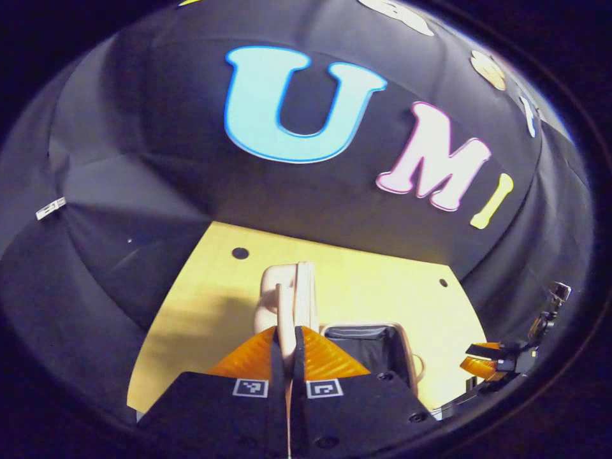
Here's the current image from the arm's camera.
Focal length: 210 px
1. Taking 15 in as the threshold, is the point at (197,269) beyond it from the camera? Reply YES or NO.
YES.
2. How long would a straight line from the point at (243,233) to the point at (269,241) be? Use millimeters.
97 mm.
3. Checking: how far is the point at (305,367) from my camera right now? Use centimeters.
8 cm.
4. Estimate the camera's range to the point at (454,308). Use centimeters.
60 cm.
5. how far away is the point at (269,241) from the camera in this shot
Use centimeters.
66 cm.
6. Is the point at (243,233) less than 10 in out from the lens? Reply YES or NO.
NO.
